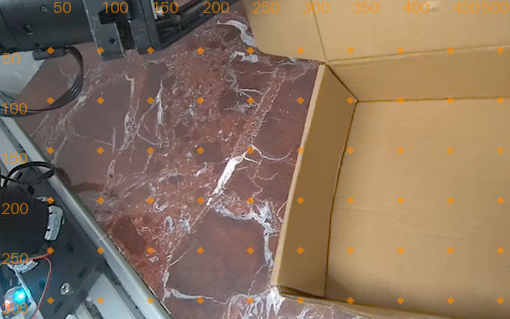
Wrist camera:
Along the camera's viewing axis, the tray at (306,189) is 0.298 metres out.
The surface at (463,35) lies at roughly 0.241 metres from the camera.
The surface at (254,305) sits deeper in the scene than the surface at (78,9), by 0.068 metres.
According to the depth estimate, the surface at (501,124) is 0.271 metres from the camera.
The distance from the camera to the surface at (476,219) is 0.262 metres.
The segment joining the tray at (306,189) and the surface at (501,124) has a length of 0.141 metres.
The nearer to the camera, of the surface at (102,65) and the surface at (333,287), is the surface at (333,287).
